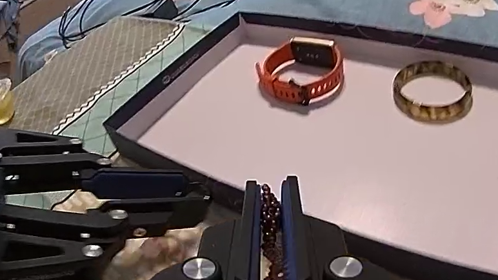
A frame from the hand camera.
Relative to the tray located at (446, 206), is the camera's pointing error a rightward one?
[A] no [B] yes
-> A
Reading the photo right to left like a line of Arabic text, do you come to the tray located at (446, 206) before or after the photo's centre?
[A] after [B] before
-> B
